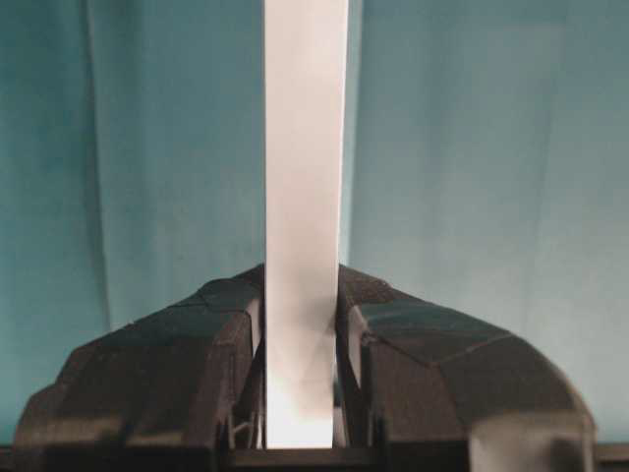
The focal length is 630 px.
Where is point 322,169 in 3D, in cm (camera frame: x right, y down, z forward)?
(0.4, -1.2, 12.1)

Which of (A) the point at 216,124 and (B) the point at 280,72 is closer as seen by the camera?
(B) the point at 280,72

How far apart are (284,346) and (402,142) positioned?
1.187ft

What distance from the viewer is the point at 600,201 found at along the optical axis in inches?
18.98

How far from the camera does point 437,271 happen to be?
49.6 cm

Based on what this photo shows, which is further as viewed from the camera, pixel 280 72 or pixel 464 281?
pixel 464 281

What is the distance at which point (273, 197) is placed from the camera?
0.123 meters

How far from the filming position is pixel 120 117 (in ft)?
1.536

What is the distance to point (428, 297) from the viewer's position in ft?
1.644

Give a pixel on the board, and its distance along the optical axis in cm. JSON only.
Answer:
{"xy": [306, 147], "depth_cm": 12.0}

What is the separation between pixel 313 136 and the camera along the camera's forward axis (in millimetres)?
119

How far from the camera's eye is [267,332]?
131mm

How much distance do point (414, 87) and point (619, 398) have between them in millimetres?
313

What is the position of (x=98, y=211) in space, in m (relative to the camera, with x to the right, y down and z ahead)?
(-0.158, -0.016, 0.485)

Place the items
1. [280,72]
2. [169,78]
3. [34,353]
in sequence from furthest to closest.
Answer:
[34,353] > [169,78] > [280,72]

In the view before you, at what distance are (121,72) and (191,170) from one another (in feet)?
0.287

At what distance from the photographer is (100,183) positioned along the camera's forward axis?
48.0 cm

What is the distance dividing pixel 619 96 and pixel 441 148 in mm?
137
